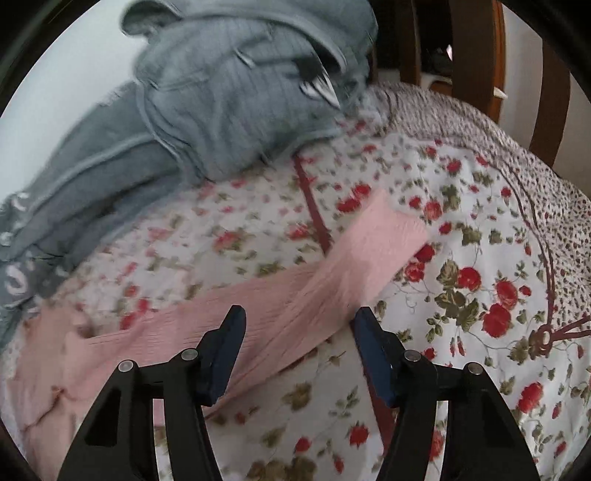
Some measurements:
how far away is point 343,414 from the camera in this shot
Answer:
9.0 centimeters or so.
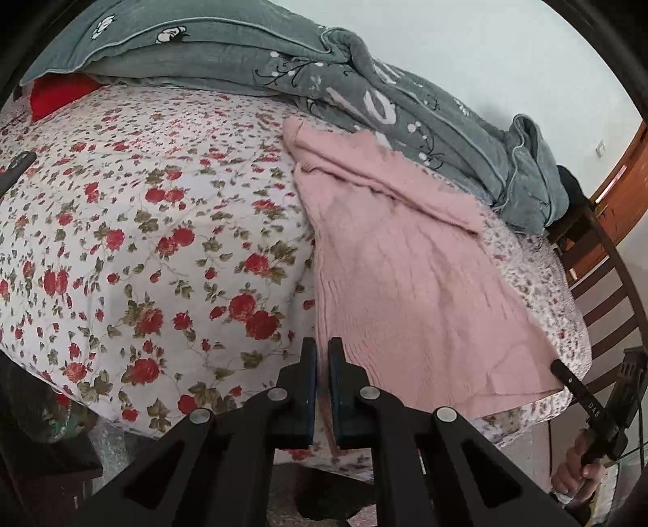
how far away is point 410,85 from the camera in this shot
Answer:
49.6 centimeters or so.
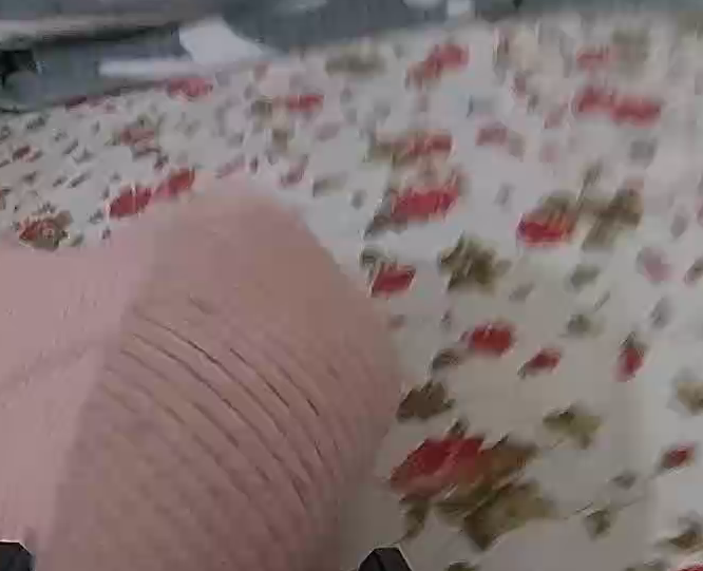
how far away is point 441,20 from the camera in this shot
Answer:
32.4 centimeters or so.
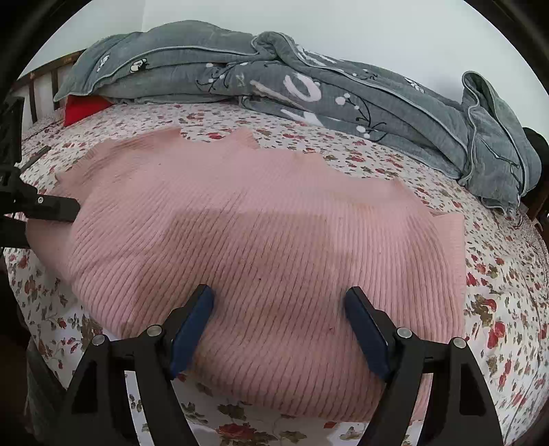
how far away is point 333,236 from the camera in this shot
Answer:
13.5 centimeters or so.
